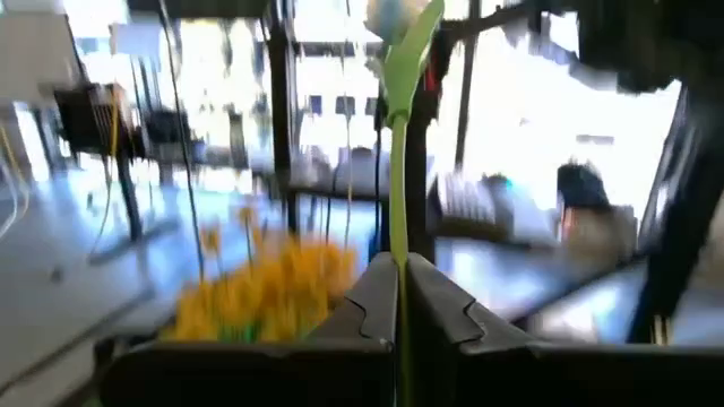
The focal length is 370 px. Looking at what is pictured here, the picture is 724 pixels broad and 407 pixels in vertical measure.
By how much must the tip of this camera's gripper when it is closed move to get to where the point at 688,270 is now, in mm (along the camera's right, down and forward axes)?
(412, 63, 364)

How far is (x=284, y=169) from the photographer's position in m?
1.092

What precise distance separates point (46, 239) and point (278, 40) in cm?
330.3

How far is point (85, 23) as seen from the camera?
3.017 meters

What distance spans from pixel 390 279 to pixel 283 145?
1030 mm

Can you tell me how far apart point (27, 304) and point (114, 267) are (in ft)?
1.725

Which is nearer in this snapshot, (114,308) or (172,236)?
(114,308)

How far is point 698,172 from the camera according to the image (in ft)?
1.428

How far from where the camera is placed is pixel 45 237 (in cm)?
307.9

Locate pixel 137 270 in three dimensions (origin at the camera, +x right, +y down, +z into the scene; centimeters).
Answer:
(-165.6, 45.8, 264.4)

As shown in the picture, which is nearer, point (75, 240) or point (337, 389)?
point (337, 389)

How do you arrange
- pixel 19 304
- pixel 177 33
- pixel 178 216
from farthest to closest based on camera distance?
pixel 178 216 > pixel 177 33 > pixel 19 304

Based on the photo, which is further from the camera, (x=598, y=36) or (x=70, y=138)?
(x=70, y=138)

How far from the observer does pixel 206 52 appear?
9.970 feet

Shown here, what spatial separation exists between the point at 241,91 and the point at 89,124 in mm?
1208

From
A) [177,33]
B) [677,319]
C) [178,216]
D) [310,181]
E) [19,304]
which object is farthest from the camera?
[178,216]

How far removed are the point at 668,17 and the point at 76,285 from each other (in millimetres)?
3152

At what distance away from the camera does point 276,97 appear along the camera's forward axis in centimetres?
101.8

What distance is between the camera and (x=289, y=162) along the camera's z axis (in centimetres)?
108.7

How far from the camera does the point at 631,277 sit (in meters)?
0.506

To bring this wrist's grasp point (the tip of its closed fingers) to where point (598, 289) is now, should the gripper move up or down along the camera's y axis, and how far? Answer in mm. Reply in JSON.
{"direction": "down", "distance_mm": 98}

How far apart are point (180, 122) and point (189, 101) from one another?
73.4 centimetres

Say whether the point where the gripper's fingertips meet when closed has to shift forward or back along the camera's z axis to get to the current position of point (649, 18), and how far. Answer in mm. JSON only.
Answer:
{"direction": "forward", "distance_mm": 117}

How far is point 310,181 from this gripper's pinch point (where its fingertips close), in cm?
95.5

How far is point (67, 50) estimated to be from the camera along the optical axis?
3.134 meters

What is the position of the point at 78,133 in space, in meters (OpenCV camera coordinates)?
(-1.800, -0.464, 2.278)

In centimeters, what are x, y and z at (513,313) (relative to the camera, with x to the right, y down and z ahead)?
(23.5, 16.9, 58.2)
